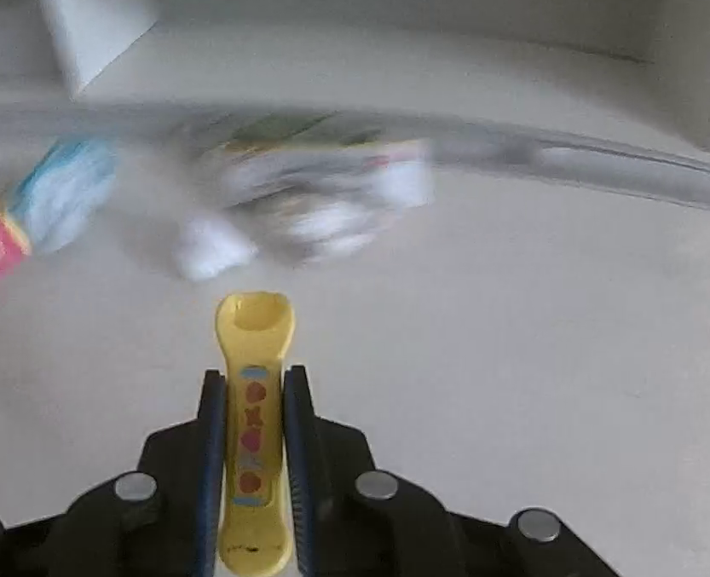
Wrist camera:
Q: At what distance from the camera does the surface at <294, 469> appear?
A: 3.7in
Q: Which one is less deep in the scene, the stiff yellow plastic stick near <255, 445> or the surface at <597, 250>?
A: The stiff yellow plastic stick near <255, 445>
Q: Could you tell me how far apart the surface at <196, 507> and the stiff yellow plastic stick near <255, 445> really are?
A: 1.5in
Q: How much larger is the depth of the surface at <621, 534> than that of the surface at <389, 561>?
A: 3.7in
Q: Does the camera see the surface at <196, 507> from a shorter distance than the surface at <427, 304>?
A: Yes
